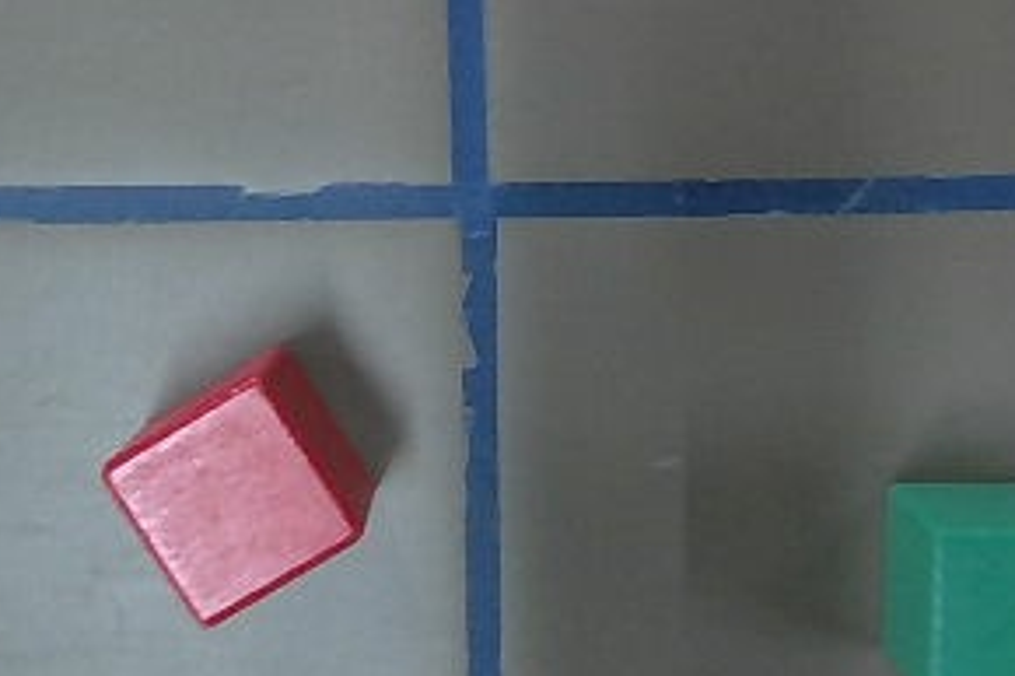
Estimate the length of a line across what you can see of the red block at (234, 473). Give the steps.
True size: about 5.1 cm
Endpoints: (188, 404), (301, 573)
Size in pixels = sqrt((301 - 188)^2 + (573 - 404)^2) = 203 px
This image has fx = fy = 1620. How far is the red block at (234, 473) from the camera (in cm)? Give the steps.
Distance = focal length * true size / size in pixels = 1620 * 5.1 / 203 = 40.7 cm
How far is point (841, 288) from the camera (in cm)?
44.3
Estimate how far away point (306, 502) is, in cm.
40.2
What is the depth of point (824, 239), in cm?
44.1
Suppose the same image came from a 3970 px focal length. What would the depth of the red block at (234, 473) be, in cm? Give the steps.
Distance = focal length * true size / size in pixels = 3970 * 5.1 / 203 = 99.7 cm
